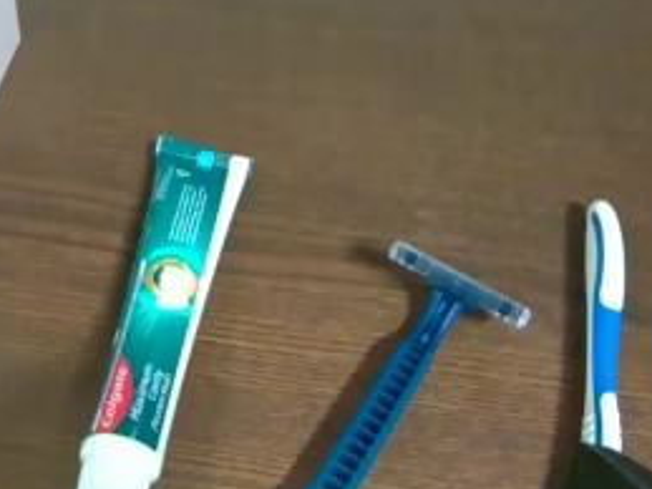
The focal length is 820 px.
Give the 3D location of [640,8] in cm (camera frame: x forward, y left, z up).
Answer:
(41.3, -14.0, 10.9)

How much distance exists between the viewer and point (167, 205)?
10.47 inches

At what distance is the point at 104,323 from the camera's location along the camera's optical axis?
25.0 centimetres

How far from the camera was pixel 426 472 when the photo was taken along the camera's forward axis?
0.794 ft

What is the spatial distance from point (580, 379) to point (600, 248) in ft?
0.153

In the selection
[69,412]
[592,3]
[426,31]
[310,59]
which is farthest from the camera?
[592,3]

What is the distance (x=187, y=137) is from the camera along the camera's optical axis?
1.008 feet

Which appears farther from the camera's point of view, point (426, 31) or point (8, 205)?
point (426, 31)

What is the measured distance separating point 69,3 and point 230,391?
203 mm

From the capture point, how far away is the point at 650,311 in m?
0.296

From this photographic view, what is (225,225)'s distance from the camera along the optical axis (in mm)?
270

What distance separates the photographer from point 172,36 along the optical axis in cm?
34.5

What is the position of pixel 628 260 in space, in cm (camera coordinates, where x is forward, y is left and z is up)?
(30.8, -9.9, -0.5)

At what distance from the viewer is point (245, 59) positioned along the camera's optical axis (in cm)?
34.3

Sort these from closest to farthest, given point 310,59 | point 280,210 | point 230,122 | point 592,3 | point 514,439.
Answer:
point 514,439, point 280,210, point 230,122, point 310,59, point 592,3

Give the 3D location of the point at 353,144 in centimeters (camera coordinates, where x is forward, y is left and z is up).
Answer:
(32.1, -0.9, 3.8)

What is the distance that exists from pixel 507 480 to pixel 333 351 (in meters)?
0.058

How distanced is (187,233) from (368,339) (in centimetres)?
6.5

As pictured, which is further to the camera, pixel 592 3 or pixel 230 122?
pixel 592 3

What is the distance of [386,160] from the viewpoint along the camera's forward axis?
1.047ft

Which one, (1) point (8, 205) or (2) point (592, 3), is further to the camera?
(2) point (592, 3)

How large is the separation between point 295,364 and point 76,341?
0.220 ft

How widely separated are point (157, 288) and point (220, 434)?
0.149 feet
